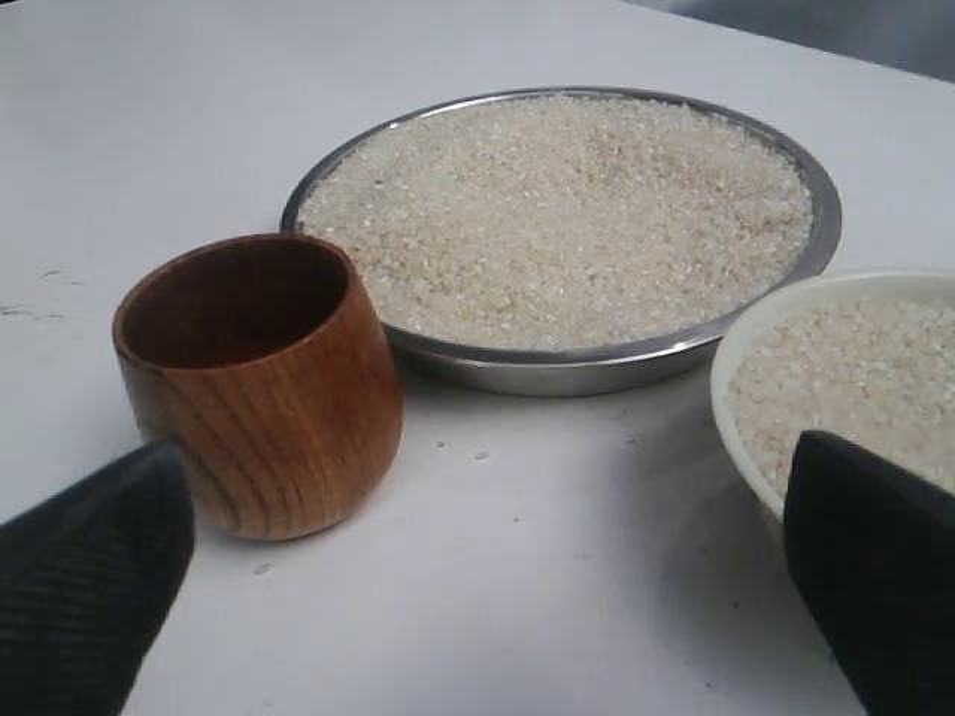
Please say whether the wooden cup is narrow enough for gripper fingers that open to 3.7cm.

no

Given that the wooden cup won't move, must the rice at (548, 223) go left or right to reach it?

left

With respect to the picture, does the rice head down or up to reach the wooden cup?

down

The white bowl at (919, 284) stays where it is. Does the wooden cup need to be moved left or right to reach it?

right

